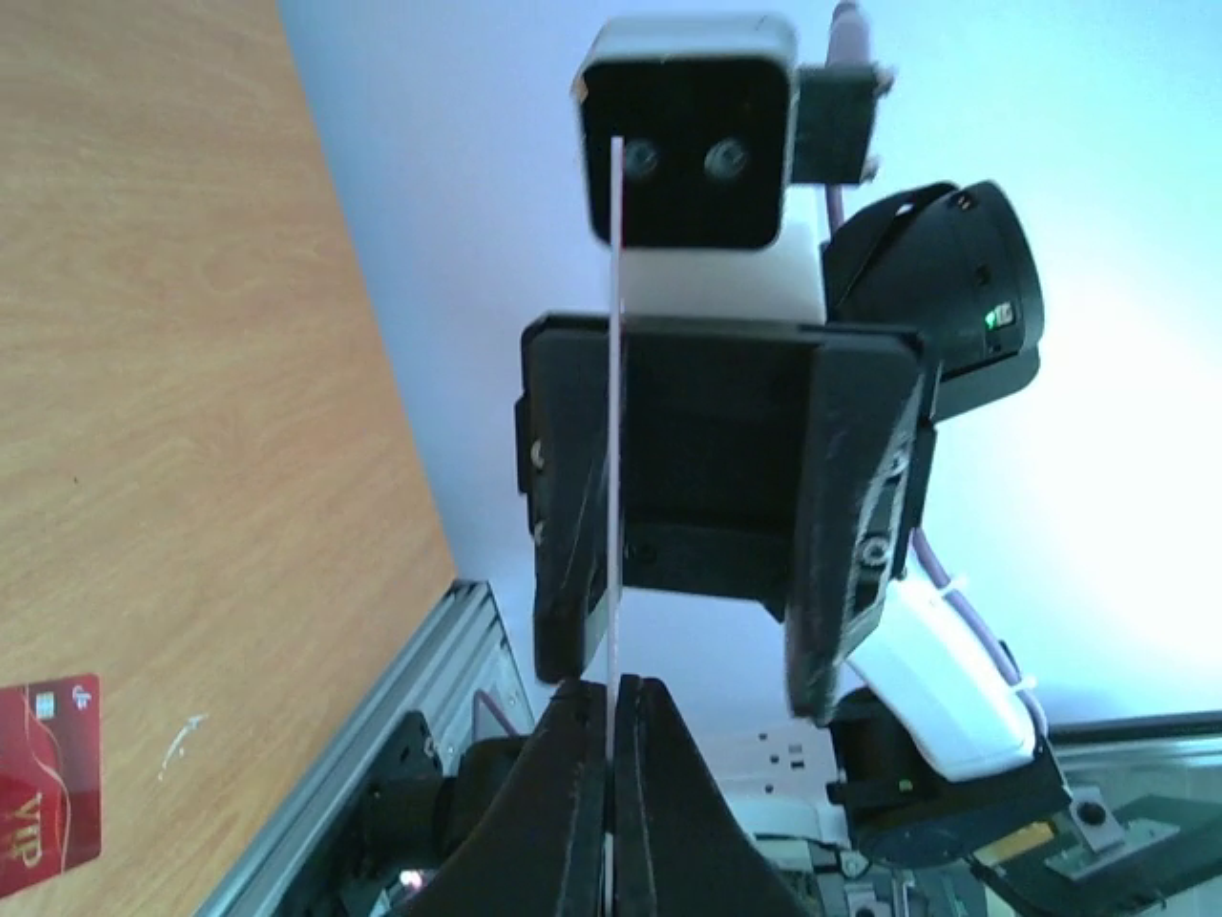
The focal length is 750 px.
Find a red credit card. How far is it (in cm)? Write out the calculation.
Pixel: (48, 717)
Edges: (50, 682), (50, 877)
Size in the image = 877 - 682 = 195 px
Real size ~ 8.4 cm
Distance from the camera = focal length * real size / size in the image = 750 * 8.4 / 195 = 32.3 cm
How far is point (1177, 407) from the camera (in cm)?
64.9
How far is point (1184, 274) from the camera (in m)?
0.61
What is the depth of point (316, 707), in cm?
52.5
